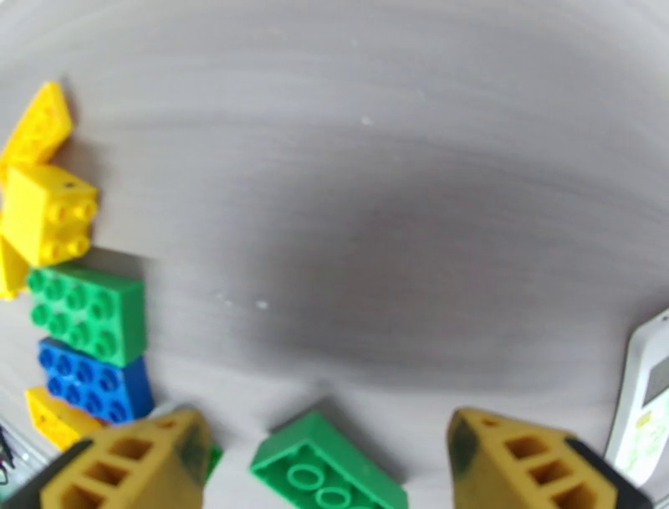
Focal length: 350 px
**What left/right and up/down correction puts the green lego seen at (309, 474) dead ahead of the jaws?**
Left 0.011 m and down 0.038 m

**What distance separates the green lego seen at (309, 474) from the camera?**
0.112 m

